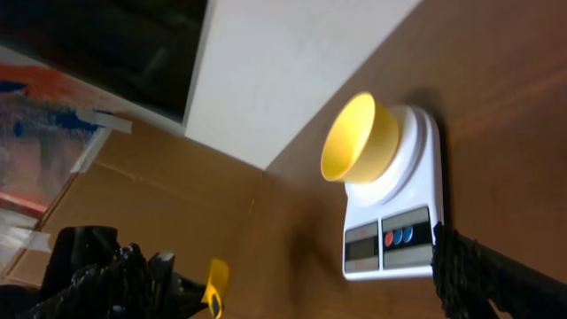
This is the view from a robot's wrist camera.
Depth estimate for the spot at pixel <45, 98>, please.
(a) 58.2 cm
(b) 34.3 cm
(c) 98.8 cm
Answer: c
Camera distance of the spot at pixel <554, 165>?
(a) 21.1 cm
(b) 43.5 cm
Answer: a
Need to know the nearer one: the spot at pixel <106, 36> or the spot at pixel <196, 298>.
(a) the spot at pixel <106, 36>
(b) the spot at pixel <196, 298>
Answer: b
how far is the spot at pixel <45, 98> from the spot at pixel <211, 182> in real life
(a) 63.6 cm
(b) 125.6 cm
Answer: a
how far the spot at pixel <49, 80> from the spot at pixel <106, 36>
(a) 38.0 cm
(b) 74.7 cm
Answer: a
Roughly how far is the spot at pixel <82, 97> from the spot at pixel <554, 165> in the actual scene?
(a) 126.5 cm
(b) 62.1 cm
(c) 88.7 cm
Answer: a
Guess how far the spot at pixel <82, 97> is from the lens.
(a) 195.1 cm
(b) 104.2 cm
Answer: b
